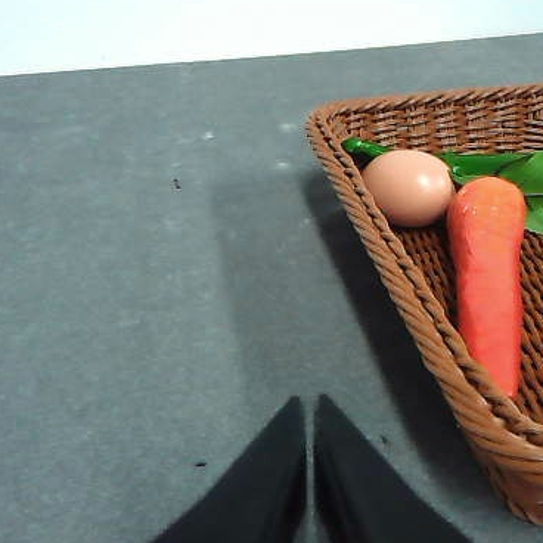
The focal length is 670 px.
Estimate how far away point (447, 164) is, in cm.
40.0
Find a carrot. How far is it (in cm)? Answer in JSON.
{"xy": [487, 207], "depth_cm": 33.3}
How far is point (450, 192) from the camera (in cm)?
36.9
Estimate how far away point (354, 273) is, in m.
0.377
